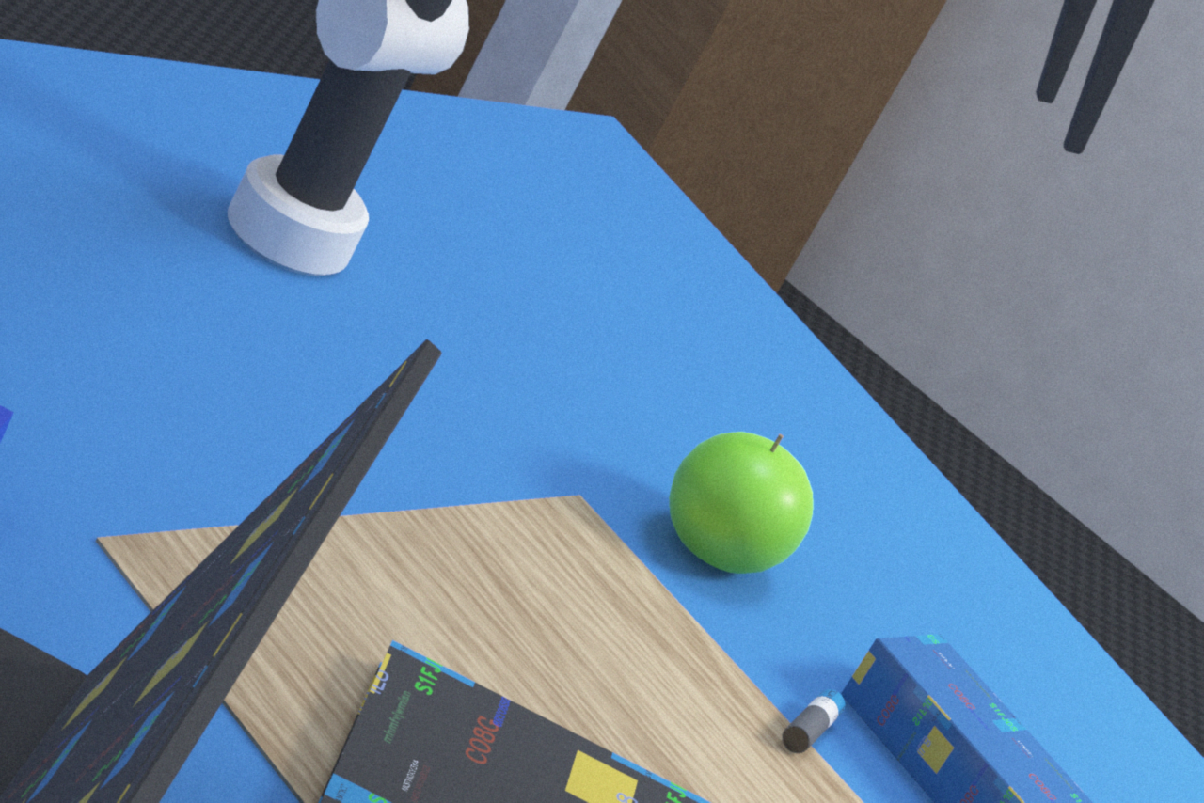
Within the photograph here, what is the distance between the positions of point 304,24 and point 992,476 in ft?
3.803

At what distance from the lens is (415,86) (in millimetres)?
4156

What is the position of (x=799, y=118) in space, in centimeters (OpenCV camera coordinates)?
(25.9, -37.3, 392.3)

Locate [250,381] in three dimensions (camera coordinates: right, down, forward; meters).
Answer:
(-0.174, -0.010, 1.478)

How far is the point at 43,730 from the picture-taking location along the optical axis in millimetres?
1163

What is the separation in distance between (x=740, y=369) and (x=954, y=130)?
2396mm

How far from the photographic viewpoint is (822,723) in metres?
1.430

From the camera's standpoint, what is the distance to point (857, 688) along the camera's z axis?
1.482 metres

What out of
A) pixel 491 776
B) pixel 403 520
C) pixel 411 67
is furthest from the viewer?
pixel 411 67

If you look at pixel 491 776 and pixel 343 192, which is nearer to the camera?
pixel 491 776

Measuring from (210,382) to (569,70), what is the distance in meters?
2.201

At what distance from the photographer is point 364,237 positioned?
5.455ft

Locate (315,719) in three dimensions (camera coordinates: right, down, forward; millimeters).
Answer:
(-122, 135, 1268)

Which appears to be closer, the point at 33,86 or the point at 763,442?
the point at 763,442

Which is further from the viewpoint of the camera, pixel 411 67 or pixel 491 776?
pixel 411 67

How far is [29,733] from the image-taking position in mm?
1157

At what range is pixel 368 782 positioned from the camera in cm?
122.4

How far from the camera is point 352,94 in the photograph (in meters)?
1.552

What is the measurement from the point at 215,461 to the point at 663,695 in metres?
0.238

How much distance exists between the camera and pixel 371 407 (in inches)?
42.72

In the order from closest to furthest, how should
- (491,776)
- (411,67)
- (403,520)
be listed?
(491,776), (403,520), (411,67)

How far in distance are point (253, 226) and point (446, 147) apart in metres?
0.256

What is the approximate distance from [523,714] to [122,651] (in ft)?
0.740
